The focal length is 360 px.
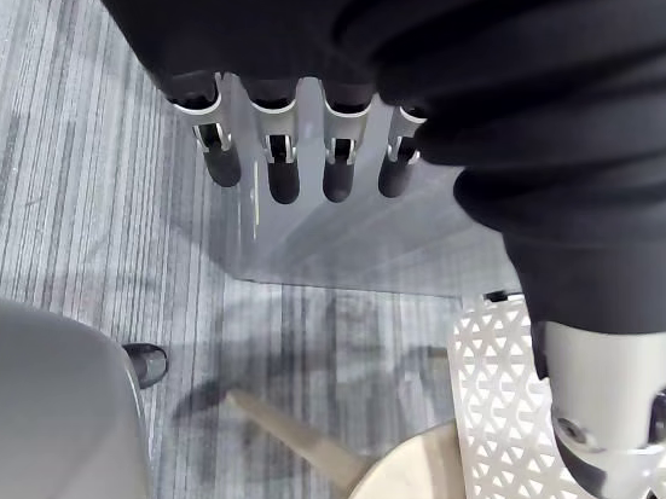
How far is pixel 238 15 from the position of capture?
6.3 centimetres

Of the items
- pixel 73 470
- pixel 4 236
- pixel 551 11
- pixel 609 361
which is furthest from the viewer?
pixel 4 236

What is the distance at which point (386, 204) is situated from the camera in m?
0.307

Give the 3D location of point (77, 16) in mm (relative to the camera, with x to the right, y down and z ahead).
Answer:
(-402, -369, 600)

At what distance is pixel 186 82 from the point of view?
95 mm

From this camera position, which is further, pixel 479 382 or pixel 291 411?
pixel 291 411

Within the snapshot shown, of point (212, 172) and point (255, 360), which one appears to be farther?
point (255, 360)

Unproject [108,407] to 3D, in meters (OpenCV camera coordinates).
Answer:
(-0.104, 0.073, 0.178)

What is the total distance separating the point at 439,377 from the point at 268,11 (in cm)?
74.0

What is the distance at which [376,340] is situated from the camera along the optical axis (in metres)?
0.675

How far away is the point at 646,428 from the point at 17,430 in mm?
196

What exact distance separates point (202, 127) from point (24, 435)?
0.439 feet

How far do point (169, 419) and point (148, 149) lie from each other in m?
0.407

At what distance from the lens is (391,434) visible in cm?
64.7

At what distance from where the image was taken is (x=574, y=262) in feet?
0.172

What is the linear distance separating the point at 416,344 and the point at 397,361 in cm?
5.4

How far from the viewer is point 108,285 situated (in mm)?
542

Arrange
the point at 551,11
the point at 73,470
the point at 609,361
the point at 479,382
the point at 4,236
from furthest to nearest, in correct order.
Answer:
the point at 4,236, the point at 479,382, the point at 73,470, the point at 609,361, the point at 551,11

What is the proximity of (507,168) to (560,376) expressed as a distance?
0.151ft

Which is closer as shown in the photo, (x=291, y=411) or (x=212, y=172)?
(x=212, y=172)

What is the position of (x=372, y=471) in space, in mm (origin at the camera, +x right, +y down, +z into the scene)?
(22, 120, 198)

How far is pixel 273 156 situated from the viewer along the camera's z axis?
0.170 metres

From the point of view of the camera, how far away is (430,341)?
2.349 feet
